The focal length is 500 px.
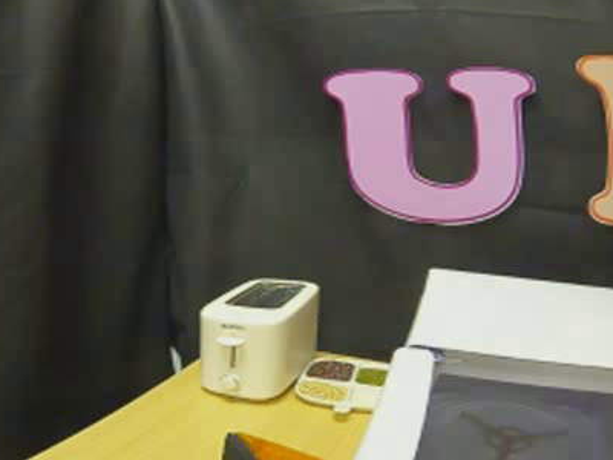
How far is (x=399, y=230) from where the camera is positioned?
752 mm

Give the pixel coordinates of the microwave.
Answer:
(578,390)

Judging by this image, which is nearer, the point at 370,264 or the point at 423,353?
the point at 423,353

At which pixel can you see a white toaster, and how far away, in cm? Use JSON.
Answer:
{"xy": [256, 338], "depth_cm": 60.8}

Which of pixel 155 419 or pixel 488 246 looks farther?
pixel 488 246

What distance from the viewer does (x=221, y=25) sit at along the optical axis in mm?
801

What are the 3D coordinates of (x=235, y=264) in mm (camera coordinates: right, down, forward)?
(-124, 69, 851)

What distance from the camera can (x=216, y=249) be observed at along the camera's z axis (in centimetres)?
85.3

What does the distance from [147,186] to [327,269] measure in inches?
13.65

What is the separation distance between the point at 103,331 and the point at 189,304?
0.590ft

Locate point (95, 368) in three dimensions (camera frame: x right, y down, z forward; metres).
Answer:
(-0.342, 0.269, 0.734)

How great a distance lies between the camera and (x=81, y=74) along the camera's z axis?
0.689 meters

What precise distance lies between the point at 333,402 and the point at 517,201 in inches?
16.21

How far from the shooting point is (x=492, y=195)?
0.681 meters

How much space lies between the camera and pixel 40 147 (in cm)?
62.6

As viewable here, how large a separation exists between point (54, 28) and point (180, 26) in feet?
0.854

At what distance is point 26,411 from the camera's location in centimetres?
61.7

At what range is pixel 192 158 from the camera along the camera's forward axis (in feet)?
2.763
